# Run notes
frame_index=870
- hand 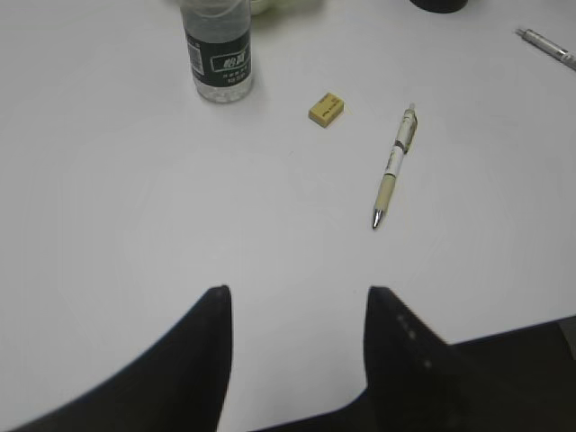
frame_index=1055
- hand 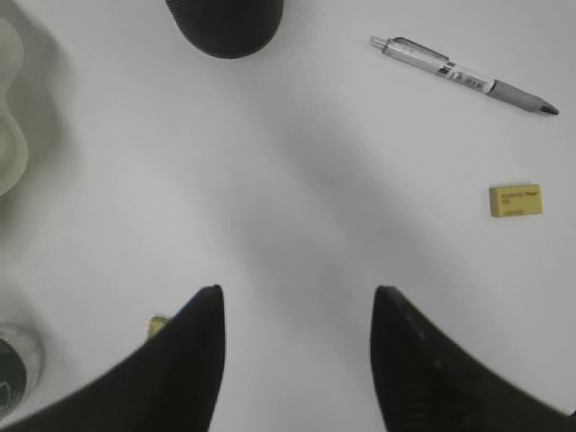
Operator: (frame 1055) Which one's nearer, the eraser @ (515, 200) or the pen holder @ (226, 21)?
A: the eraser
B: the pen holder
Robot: B
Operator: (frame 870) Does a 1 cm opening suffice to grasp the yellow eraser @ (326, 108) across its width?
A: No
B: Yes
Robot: A
